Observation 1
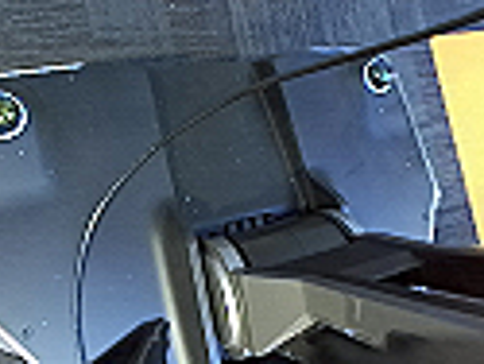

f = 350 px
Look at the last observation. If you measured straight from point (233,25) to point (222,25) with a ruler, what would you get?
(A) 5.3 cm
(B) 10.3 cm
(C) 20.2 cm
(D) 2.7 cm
(D) 2.7 cm
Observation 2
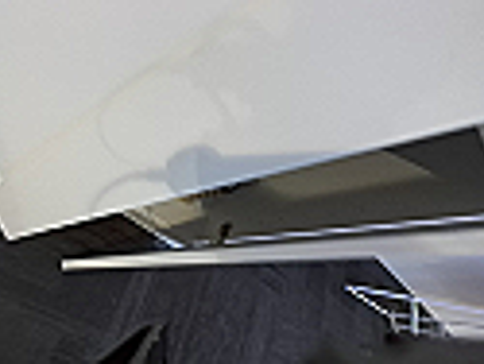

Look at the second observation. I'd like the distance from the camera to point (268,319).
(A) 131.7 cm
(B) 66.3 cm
(A) 131.7 cm
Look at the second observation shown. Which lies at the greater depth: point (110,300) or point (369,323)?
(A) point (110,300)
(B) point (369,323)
(B) point (369,323)
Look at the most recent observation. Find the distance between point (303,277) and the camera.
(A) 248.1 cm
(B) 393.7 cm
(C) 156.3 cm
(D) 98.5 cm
(C) 156.3 cm
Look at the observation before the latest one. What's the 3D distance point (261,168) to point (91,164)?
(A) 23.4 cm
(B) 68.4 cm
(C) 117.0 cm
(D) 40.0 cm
(A) 23.4 cm
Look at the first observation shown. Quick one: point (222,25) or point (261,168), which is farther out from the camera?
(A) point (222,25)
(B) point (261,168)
(A) point (222,25)
